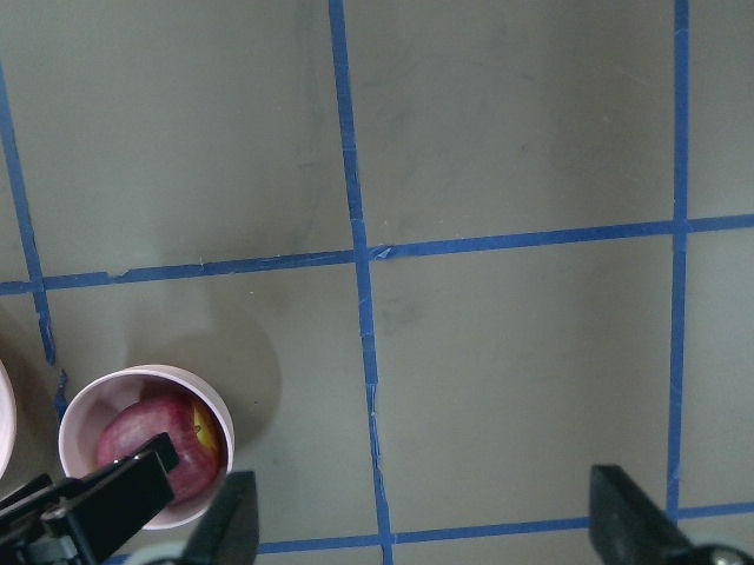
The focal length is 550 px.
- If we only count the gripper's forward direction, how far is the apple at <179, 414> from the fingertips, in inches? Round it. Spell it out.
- Eight inches.
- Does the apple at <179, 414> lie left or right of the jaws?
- Left.
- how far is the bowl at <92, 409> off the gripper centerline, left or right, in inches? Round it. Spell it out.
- Nine inches left.
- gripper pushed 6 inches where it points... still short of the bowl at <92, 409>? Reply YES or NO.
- YES.
